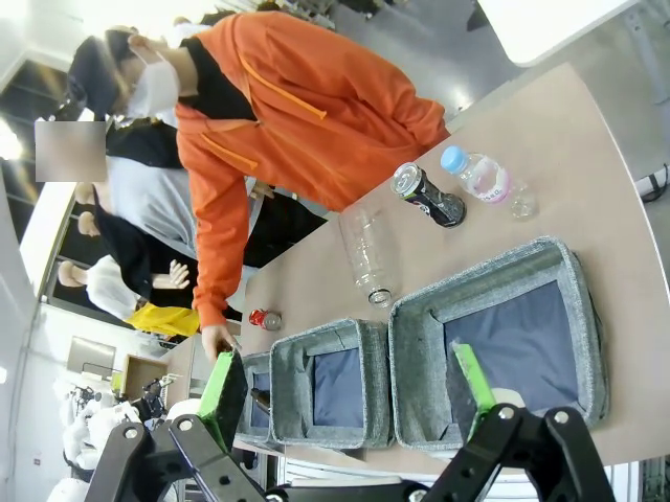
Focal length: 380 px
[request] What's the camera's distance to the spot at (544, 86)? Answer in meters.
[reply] 0.524 m
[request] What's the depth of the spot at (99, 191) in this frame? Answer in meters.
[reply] 1.128 m
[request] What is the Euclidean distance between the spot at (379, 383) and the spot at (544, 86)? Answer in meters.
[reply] 0.570 m
